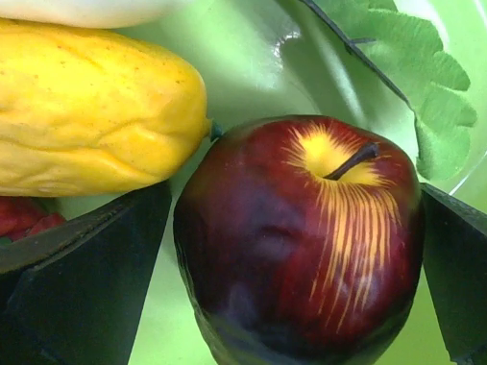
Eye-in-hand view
How far must the fingertips go to be at the dark maroon apple at (299, 220) in millimetres? Answer in a sentence.
The Euclidean distance from the gripper fingertips to the dark maroon apple at (299, 220) is 53 millimetres.
